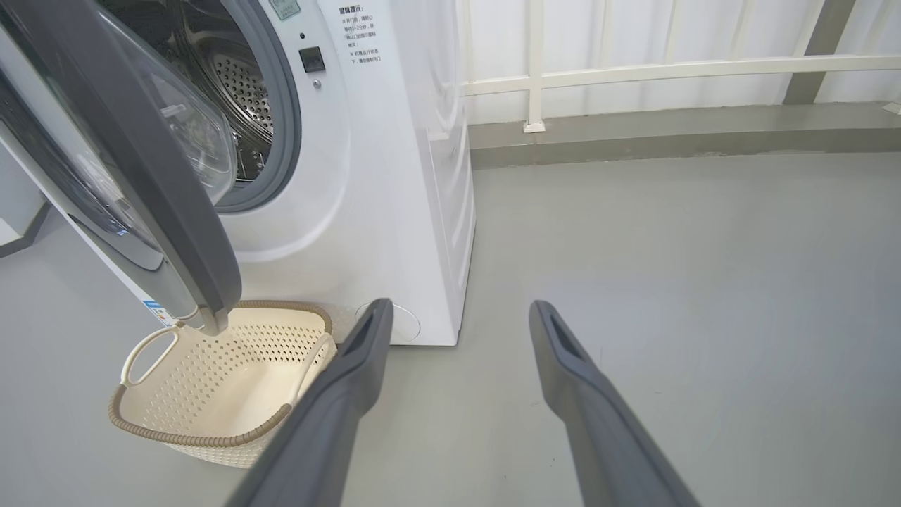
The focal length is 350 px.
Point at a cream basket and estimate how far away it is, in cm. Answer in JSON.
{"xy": [211, 381], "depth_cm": 56.8}
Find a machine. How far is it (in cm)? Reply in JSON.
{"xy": [395, 198], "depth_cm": 40.0}
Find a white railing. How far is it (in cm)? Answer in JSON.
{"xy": [634, 71], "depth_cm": 98.9}
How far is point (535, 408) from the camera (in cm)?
47.9
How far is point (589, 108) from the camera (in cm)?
111.6
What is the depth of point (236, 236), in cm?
49.0
